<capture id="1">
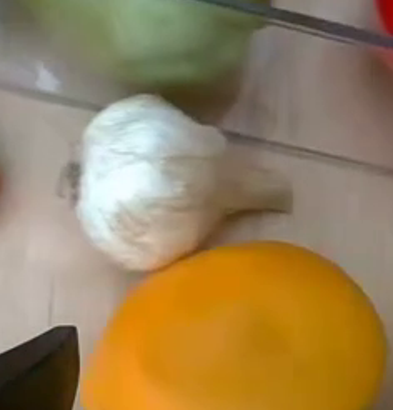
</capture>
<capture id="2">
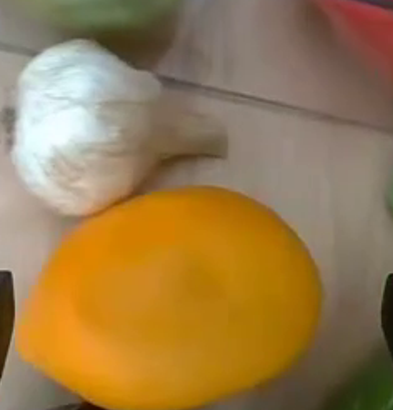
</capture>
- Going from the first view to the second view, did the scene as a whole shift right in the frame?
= no
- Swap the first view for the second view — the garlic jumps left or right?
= left
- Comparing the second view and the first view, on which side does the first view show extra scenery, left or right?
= left
